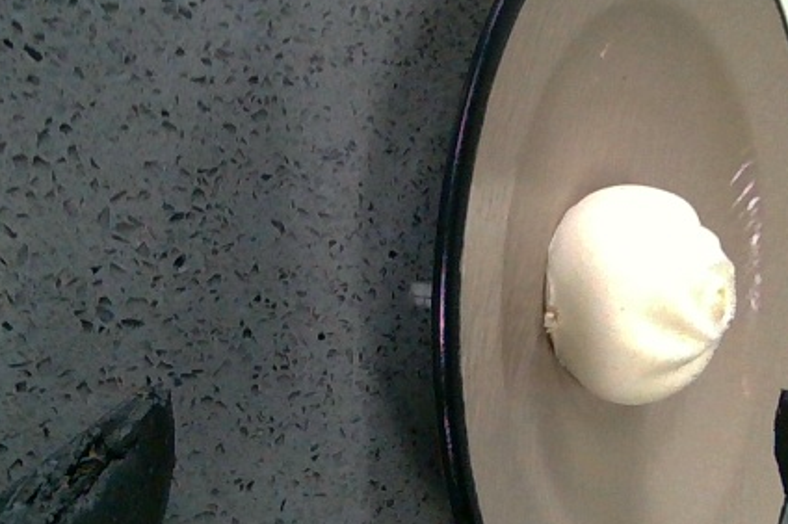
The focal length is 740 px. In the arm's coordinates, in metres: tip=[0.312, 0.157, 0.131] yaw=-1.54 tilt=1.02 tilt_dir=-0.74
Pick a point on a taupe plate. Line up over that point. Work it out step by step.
Taupe plate: pixel (636, 62)
Where the gripper would land: (178, 386)
Offset right in the image ≈ 0.121 m
Offset up in the image ≈ 0.093 m
Image right, in the arm's axes = (cos(yaw), sin(yaw)) = (cos(-1.54), sin(-1.54)) = (0.031, -1.000)
Image up, in the arm's axes = (-sin(yaw), cos(yaw)) = (1.000, 0.031)
Move = offset right × image right + offset up × image up = 0.121 × (0.031, -1.000) + 0.093 × (1.000, 0.031) = (0.097, -0.118) m
Goal = tip + move = (0.312, 0.157) + (0.097, -0.118) = (0.409, 0.039) m
Distance to move = √(0.097² + (-0.118)²) = 0.153 m
Already lined up (within 0.02 m)? 0.153 ≥ 0.02, so no
